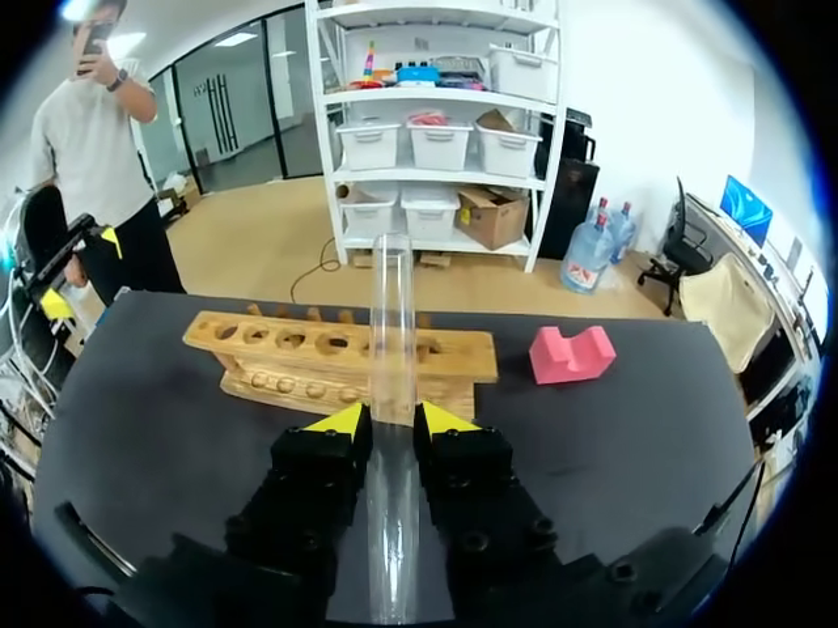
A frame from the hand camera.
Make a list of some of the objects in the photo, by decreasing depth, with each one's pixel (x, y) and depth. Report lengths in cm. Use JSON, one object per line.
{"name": "cardboard box", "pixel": [191, 195], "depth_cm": 273.4}
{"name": "white metal shelf", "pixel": [458, 242], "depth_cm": 149.2}
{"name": "large blue water bottle", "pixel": [622, 226], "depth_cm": 140.3}
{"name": "white plastic storage bin", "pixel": [369, 209], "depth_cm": 140.2}
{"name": "white plastic storage bin", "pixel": [431, 209], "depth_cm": 135.9}
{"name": "cardboard box", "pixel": [495, 217], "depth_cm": 129.6}
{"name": "large blue water bottle", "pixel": [589, 253], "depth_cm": 124.1}
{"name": "white metal shelf", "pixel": [405, 170], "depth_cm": 121.3}
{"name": "white plastic storage bin", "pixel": [367, 147], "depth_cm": 114.1}
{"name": "white plastic storage bin", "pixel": [435, 147], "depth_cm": 111.0}
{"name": "white plastic storage bin", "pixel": [503, 153], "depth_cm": 107.9}
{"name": "white metal shelf", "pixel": [492, 98], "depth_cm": 90.7}
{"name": "pink foam block", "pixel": [555, 359], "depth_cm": 21.4}

